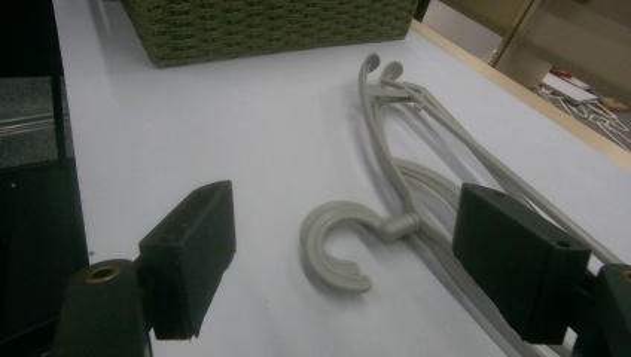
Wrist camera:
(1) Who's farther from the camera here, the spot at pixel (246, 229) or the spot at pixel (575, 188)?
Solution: spot at pixel (575, 188)
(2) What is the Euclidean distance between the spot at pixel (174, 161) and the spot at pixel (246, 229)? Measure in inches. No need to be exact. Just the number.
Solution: 3
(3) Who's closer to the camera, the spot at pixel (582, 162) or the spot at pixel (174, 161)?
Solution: spot at pixel (174, 161)
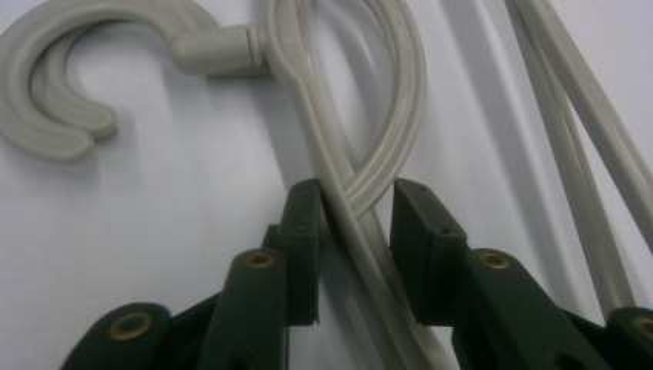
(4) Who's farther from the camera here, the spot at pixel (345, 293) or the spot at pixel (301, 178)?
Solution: spot at pixel (301, 178)
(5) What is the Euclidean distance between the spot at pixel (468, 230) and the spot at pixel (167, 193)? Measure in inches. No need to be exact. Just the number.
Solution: 4
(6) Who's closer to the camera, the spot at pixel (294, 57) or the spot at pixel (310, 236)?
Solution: spot at pixel (310, 236)
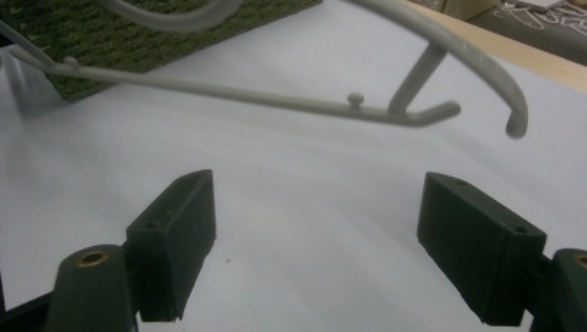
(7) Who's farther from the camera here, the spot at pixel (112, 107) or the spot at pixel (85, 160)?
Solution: spot at pixel (112, 107)
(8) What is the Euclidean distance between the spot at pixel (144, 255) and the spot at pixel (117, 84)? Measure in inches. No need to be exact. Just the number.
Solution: 14
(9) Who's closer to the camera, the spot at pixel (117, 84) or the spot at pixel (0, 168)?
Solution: spot at pixel (0, 168)
